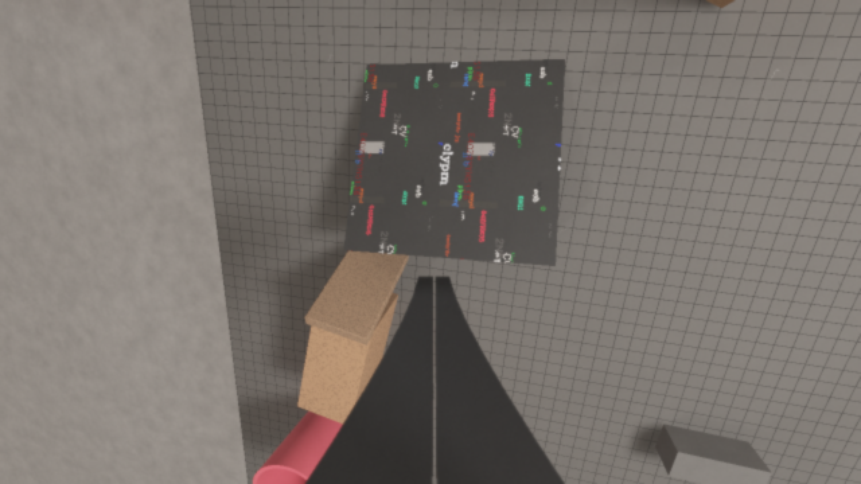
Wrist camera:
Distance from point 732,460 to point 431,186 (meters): 0.289 meters
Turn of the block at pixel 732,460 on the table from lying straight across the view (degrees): 5 degrees
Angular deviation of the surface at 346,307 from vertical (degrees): 27 degrees
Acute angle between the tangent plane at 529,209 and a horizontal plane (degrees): 25 degrees
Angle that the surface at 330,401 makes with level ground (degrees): 0 degrees
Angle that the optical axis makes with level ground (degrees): 69 degrees
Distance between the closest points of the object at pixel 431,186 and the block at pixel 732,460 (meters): 0.178 meters
